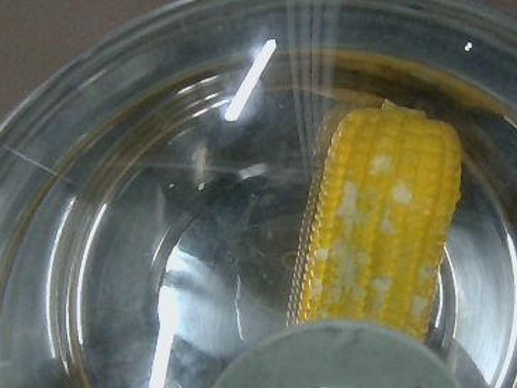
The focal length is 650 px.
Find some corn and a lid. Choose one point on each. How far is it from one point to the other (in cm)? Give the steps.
Corn: at (388, 191), depth: about 22.2 cm
Lid: at (111, 256), depth: about 25.5 cm
Gap in the image plane: about 10.7 cm
Depth gap = 25.5 - 22.2 = 3.3 cm
Straight-line distance = sqrt(gap in the image plane^2 + depth gap^2) = sqrt(10.7^2 + 3.3^2) = 11.2 cm
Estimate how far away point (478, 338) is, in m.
0.282
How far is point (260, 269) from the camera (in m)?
0.284
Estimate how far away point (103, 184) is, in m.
0.230
